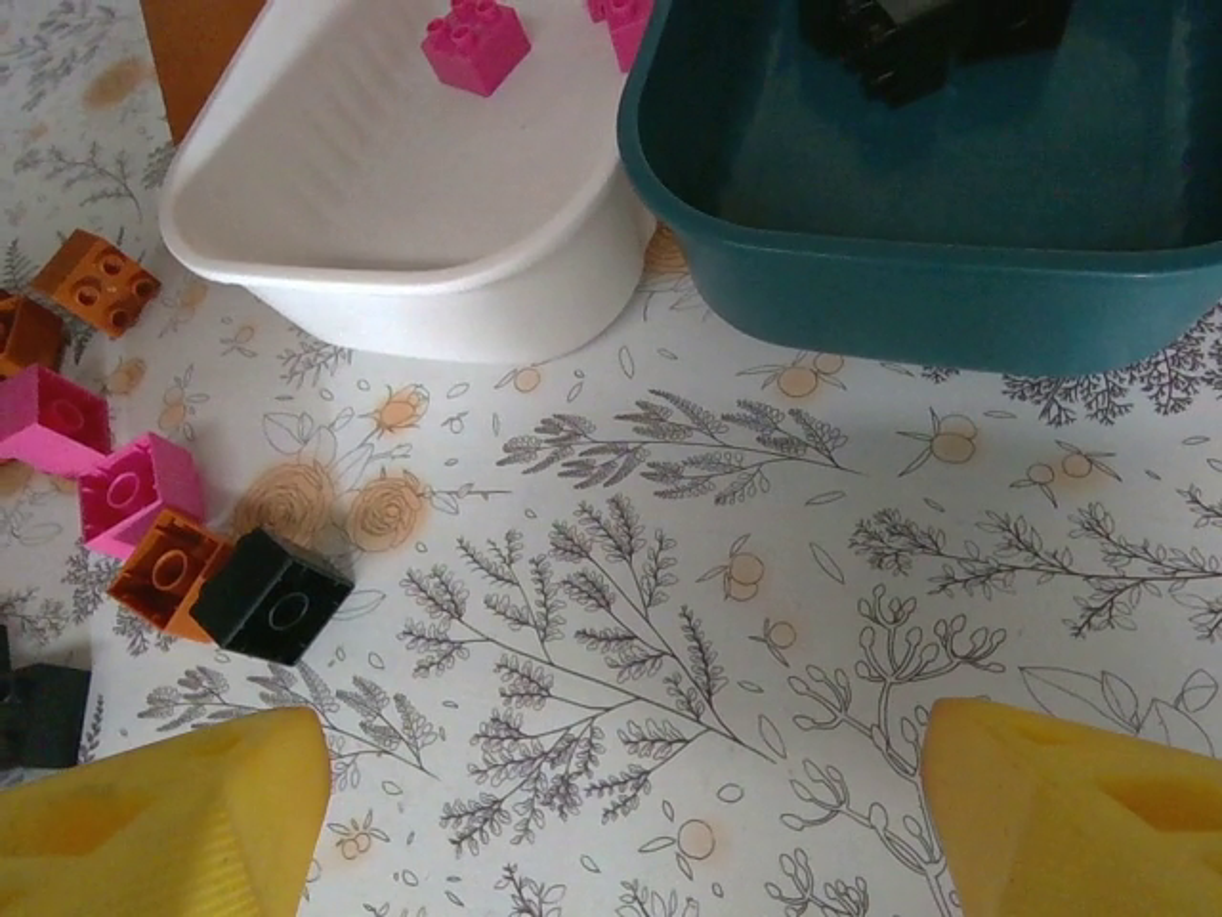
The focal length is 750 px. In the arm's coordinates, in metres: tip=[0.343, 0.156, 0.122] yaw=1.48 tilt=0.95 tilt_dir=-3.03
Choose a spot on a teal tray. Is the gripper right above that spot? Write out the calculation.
Teal tray: pixel (919, 285)
Where the gripper would land: (742, 792)
Error right in the image ≈ 0.057 m
Error up in the image ≈ 0.098 m
Image right, in the arm's axes = (cos(yaw), sin(yaw)) = (cos(1.48), sin(1.48)) = (0.091, 0.996)
Image up, in the arm's axes = (-sin(yaw), cos(yaw)) = (-0.996, 0.091)
Move = error right × image right + error up × image up = 0.057 × (0.091, 0.996) + 0.098 × (-0.996, 0.091) = (-0.092, 0.066) m
Target = tip + move = (0.343, 0.156) + (-0.092, 0.066) = (0.251, 0.222) m
Length of the move = √((-0.092)² + 0.066²) = 0.113 m
Lined up (within 0.02 m)? 0.113 ≥ 0.02, so no
